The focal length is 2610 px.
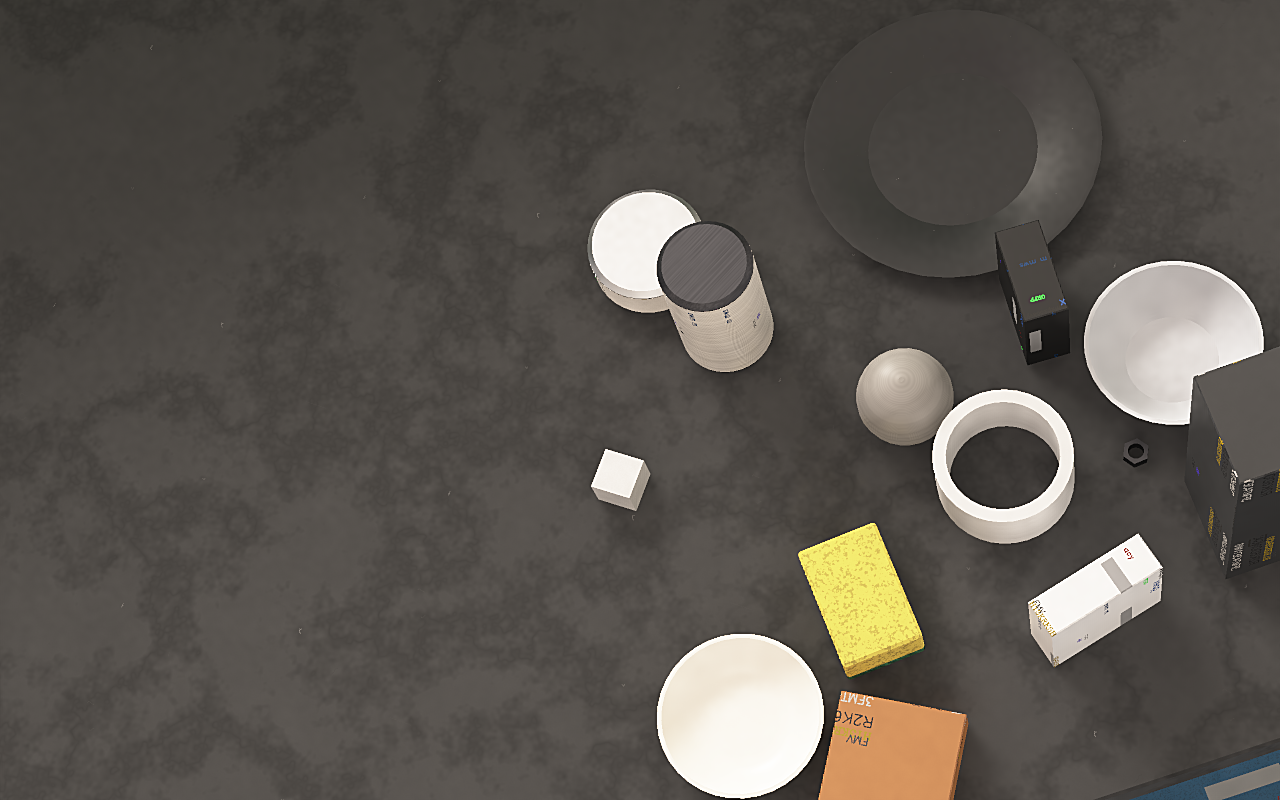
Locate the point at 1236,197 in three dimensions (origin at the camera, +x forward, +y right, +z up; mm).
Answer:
(1831, 419, 142)

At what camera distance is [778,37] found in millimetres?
1935

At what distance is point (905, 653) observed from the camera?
174.3 centimetres

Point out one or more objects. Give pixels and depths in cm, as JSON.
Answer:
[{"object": "bowl", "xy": [740, 716], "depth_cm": 175.5}, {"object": "nut", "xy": [1139, 445], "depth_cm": 177.3}]

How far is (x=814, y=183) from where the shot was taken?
187.1cm

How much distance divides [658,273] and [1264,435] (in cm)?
42.3

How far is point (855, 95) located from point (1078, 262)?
206mm

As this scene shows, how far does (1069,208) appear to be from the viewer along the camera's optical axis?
6.012ft

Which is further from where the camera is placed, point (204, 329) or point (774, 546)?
point (204, 329)

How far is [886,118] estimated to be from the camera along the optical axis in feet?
6.210

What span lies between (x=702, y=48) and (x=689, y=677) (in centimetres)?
48.6

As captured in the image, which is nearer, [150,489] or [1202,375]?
[1202,375]

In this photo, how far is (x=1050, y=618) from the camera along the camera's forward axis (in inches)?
65.67

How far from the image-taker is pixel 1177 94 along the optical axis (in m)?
1.866

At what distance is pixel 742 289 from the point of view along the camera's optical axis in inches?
68.46

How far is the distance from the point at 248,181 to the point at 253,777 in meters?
0.458

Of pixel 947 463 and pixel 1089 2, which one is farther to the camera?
pixel 1089 2

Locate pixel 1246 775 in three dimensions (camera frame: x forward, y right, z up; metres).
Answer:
(2.382, 0.554, -0.343)
